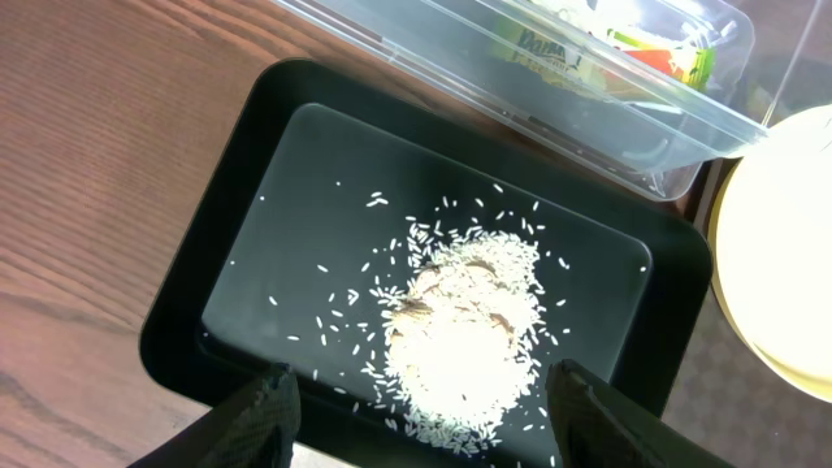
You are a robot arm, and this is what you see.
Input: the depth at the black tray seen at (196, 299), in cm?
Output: 25.0
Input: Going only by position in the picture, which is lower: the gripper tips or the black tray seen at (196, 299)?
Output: the gripper tips
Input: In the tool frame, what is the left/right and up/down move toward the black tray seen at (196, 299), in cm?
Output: 13.2 to the left; 7.3 down
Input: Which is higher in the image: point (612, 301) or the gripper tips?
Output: point (612, 301)
